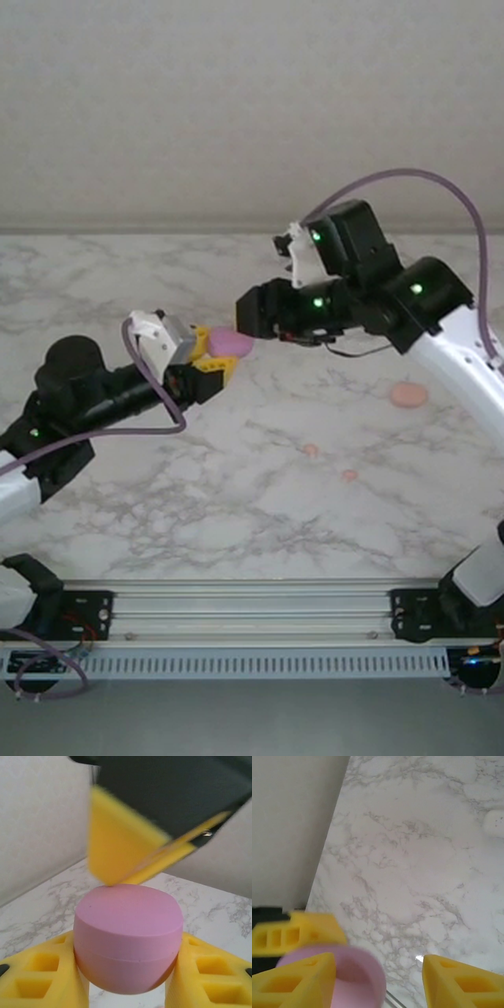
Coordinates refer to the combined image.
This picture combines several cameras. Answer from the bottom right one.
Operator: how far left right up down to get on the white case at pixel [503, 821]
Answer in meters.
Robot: Right 0.200 m and up 0.018 m.
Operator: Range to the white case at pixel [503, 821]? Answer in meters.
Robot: 0.331 m.
